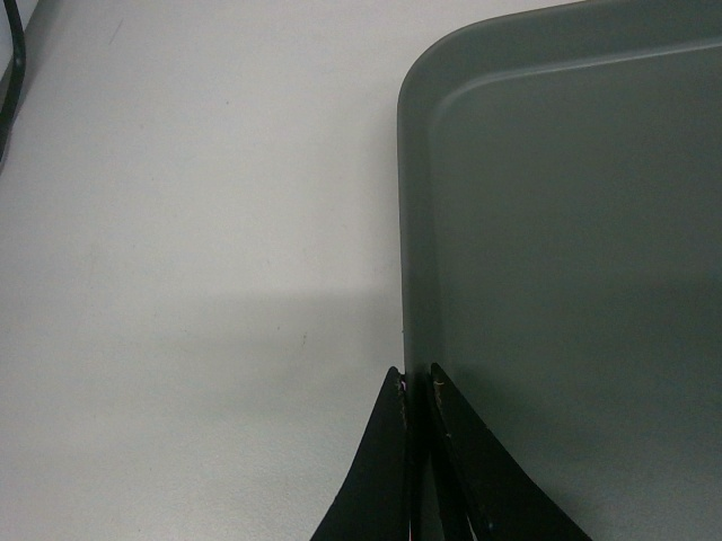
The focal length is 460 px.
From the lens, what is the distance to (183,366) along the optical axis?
0.428ft

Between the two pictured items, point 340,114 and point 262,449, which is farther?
point 340,114

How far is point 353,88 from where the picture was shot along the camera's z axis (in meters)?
0.172

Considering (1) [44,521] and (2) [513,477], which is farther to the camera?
(1) [44,521]

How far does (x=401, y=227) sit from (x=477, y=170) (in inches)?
1.33

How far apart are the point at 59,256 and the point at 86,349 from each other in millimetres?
44

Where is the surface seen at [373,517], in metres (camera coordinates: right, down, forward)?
(0.001, 0.033, 0.061)

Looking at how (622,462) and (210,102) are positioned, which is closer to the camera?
(622,462)

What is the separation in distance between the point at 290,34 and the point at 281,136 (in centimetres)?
6.0

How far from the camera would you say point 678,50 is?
0.142 metres

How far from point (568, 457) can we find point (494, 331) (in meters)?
0.032

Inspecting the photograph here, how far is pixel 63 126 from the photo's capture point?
20.2 centimetres

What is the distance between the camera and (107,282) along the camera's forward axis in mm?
152

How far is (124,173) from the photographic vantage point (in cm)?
17.7

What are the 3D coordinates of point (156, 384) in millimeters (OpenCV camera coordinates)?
(-60, 31, 130)

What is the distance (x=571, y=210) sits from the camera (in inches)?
5.00

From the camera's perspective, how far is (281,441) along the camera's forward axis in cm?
11.4

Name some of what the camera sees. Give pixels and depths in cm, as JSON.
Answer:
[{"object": "tray", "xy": [564, 227], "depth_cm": 12.5}]
